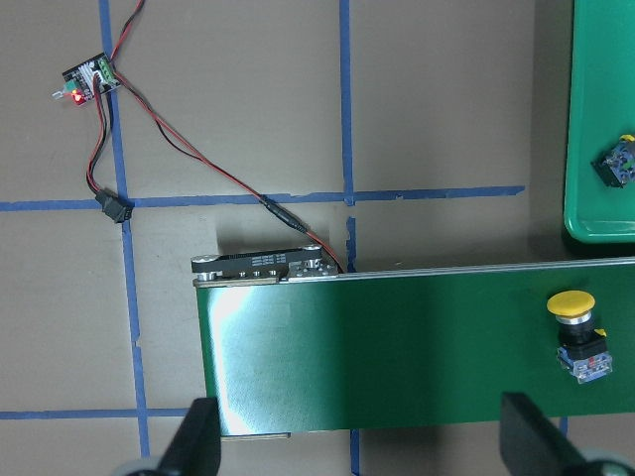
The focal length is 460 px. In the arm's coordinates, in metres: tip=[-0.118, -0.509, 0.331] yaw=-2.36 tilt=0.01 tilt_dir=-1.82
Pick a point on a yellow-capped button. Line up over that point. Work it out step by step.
Yellow-capped button: pixel (570, 302)
Spot straight below the gripper: (331, 266)
Error right in the image ~ 0.215 m
Error up in the image ~ -0.033 m
Image right, in the arm's axes = (cos(yaw), sin(yaw)) = (cos(-2.36), sin(-2.36)) = (-0.710, -0.704)
Image up, in the arm's axes = (-sin(yaw), cos(yaw)) = (0.704, -0.710)
Move = error right * image right + error up * image up = 0.215 * (-0.710, -0.704) + (-0.033) * (0.704, -0.710) = (-0.176, -0.128) m
New position = tip + move = (-0.118, -0.509) + (-0.176, -0.128) = (-0.294, -0.637) m
Distance to move = sqrt((-0.176)**2 + (-0.128)**2) = 0.218 m
Lined up before the move (within 0.02 m)? 0.218 >= 0.02, so no
